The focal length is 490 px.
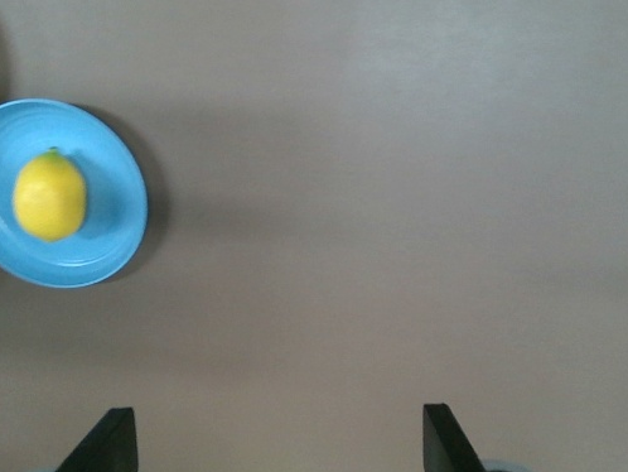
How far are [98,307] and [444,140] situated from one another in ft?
1.389

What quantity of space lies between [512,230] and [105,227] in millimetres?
433

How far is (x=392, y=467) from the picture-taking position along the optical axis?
2.015 feet

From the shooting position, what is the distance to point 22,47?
0.474 m

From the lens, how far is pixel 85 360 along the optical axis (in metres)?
0.580

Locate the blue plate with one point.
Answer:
(112, 246)

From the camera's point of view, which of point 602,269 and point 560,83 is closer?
point 560,83

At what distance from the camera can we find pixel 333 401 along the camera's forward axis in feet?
1.926

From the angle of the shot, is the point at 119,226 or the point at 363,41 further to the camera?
the point at 119,226

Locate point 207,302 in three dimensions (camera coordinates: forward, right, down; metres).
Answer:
(0.552, -0.120, 0.075)

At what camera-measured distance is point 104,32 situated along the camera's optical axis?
1.534ft

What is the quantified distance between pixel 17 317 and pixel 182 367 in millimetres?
201

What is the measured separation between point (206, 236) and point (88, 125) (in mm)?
160

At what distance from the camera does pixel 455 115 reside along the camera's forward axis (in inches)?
18.94

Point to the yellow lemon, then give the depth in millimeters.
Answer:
(48,194), 455 millimeters

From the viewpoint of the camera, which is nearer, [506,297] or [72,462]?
[72,462]

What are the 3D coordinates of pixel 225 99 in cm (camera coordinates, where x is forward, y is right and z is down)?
(48.3, -8.8, -13.6)

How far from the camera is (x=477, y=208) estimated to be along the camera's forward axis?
50.9 cm

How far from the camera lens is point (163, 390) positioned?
1.936 ft
